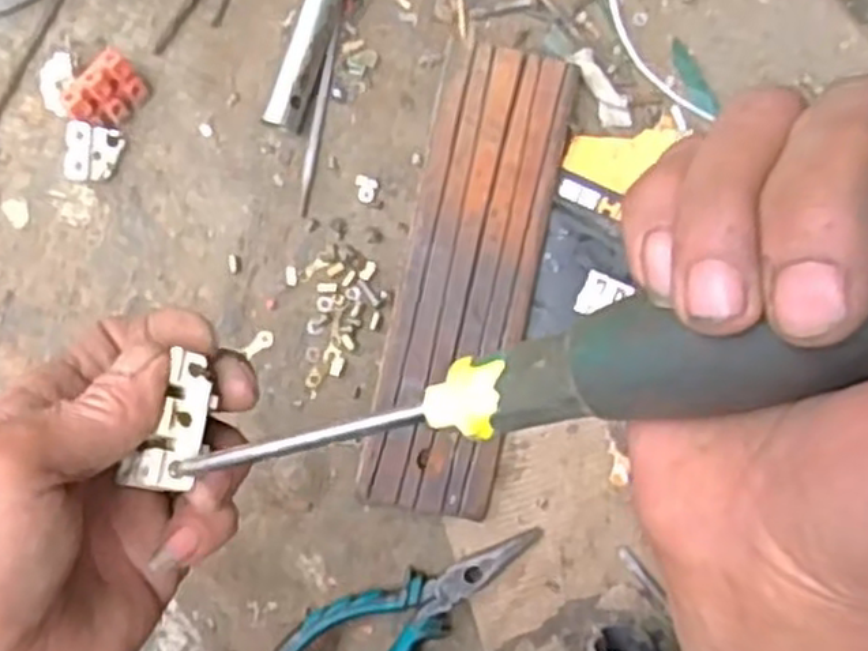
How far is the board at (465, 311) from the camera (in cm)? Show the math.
Edge pixels: (518, 49), (418, 514)
Actual span ~ 26.8 cm
Apparent span = sqrt((518 - 418)**2 + (514 - 49)**2) = 476 px
Focal length ~ 960 px
Distance = focal length * actual span / apparent span = 960 * 26.8 / 476 = 54.1 cm
